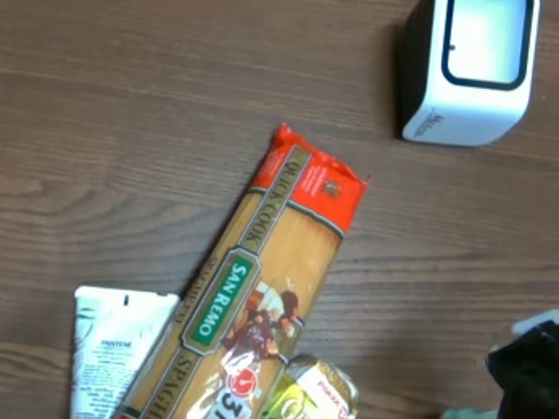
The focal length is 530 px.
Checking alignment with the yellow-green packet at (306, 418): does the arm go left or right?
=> Right
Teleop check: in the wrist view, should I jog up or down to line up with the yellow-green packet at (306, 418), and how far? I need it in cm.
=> 19.5 cm down
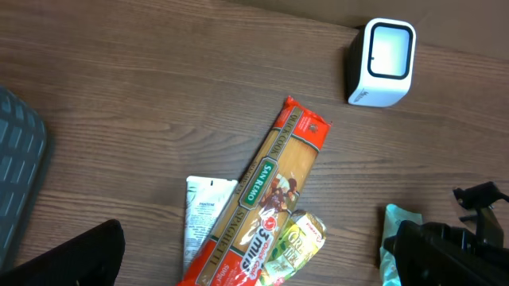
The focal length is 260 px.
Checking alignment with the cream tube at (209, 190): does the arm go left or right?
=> Left
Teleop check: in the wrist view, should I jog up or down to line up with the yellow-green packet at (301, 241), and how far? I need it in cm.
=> 19.5 cm down
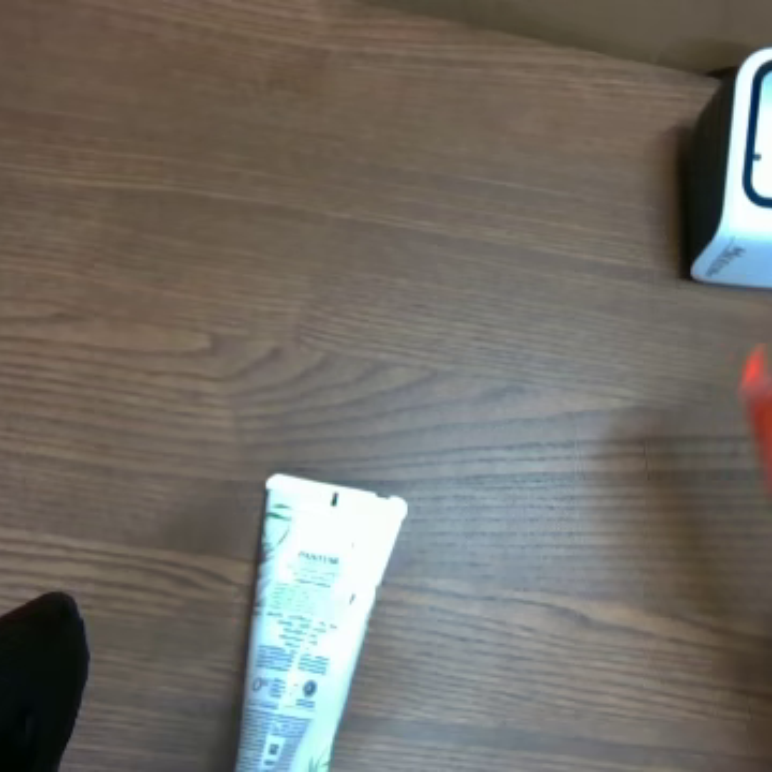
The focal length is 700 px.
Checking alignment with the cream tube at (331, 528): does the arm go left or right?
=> Left
